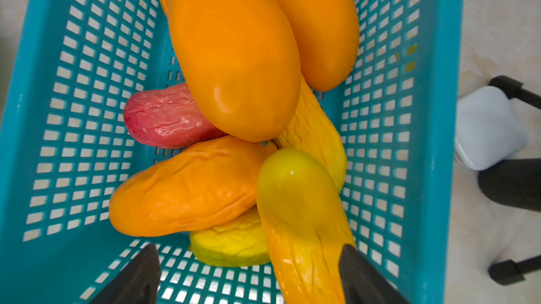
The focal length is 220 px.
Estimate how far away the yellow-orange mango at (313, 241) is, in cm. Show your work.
Physical size ≈ 4.9 cm
Edges: (269, 256), (350, 230)
Size in pixels = √((350 - 269)² + (256 - 230)²) = 85 px
Depth = focal length · physical size / size in pixels = 220 · 4.9 / 85 = 12.7 cm
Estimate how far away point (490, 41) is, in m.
0.225
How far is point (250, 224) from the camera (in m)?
0.177
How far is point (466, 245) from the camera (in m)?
0.211
